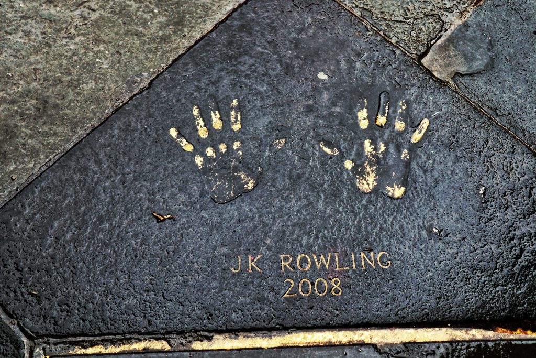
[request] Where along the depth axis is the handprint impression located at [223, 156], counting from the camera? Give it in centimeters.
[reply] 88.6 cm
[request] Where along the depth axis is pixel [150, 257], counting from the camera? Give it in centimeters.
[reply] 86.1 cm
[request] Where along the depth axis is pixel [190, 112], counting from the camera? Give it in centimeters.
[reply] 90.6 cm
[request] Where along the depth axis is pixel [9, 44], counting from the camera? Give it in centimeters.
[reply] 92.4 cm
